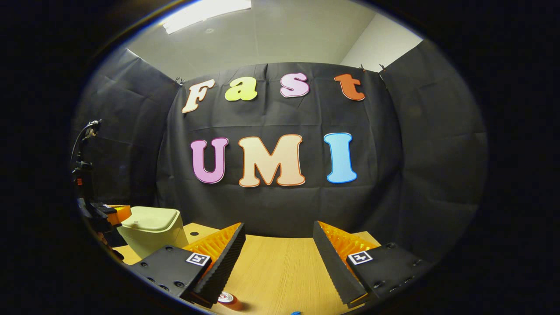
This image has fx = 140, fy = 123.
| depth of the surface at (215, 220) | 30.5 in |
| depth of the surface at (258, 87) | 31.5 in |
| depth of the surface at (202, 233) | 27.8 in |
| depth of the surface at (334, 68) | 29.5 in |
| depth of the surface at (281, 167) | 28.7 in |
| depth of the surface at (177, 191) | 31.6 in |
